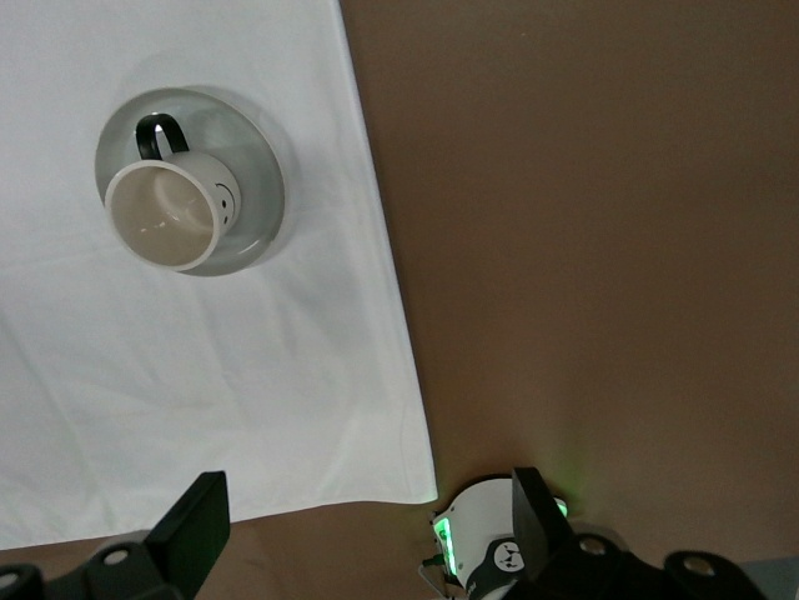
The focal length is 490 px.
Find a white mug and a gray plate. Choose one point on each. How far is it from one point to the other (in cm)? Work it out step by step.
White mug: at (172, 205), depth ≈ 49.3 cm
Gray plate: at (217, 130), depth ≈ 45.7 cm
Difference across the image ≈ 8.8 cm
Depth difference = 49.3 - 45.7 = 3.6 cm
Total distance = √(difference across the image² + depth difference²) = √(8.8² + 3.6²) = 9.5 cm
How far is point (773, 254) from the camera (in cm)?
51.6
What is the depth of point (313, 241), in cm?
51.4
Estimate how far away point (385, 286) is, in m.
0.536
